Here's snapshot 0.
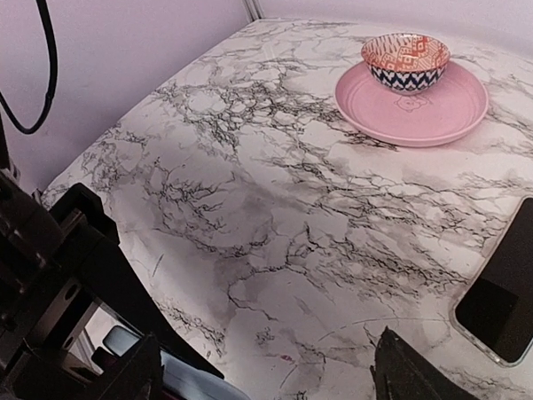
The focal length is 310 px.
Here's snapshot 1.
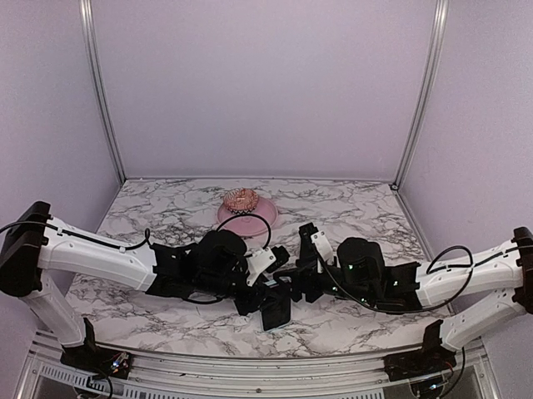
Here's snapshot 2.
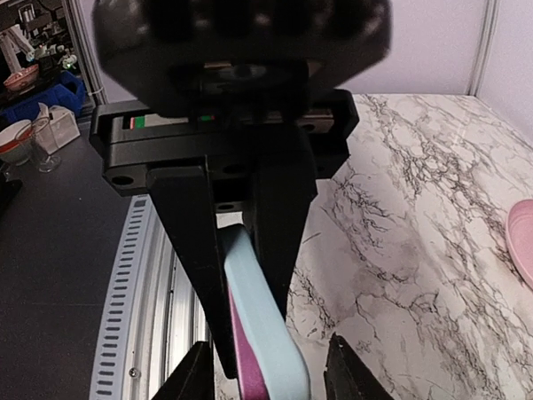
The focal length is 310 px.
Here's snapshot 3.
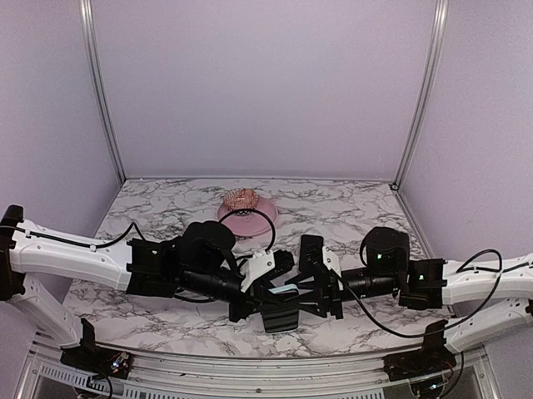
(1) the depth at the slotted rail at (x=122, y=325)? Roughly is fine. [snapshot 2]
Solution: The slotted rail at (x=122, y=325) has a depth from the camera of 12 inches.
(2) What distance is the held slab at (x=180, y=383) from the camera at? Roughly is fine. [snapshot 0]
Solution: The estimated depth of the held slab at (x=180, y=383) from the camera is 4 inches.
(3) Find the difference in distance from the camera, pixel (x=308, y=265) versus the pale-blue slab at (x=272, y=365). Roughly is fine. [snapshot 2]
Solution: With the pale-blue slab at (x=272, y=365) set to zero depth, pixel (x=308, y=265) sits at 11 inches.
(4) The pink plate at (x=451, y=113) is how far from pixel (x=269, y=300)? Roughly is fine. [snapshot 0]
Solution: Measured point to point, pixel (x=269, y=300) and the pink plate at (x=451, y=113) are 12 inches apart.
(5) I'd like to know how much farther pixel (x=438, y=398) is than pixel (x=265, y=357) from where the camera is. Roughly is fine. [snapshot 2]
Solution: The depth of pixel (x=438, y=398) minus the depth of pixel (x=265, y=357) comes out to 6 inches.
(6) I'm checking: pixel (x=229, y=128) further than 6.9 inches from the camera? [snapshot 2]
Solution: no
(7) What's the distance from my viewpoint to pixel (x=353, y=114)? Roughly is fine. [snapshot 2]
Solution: In camera coordinates, pixel (x=353, y=114) has a depth of 4 inches.
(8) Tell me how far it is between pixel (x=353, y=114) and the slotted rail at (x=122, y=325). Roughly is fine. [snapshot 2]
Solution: A straight line from pixel (x=353, y=114) to the slotted rail at (x=122, y=325) would be 12 inches long.
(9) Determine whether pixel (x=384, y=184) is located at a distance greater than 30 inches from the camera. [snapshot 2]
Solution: no
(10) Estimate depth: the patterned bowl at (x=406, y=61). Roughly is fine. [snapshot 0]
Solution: Along the camera's viewing axis, the patterned bowl at (x=406, y=61) is 15 inches out.
